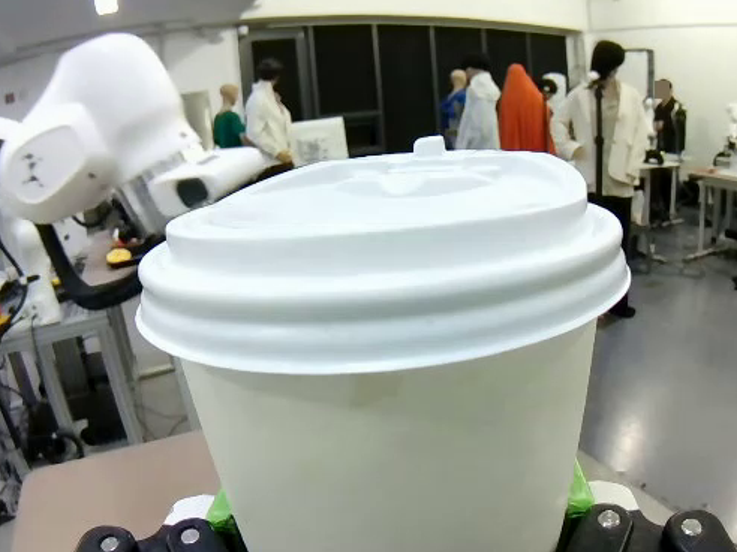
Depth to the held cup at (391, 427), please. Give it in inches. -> 2.6 inches
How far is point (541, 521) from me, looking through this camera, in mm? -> 83 millimeters
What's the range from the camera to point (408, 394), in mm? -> 65 millimeters
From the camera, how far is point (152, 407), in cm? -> 271.1 centimeters
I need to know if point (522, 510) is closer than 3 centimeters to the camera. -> no
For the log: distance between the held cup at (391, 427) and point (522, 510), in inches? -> 1.2 inches
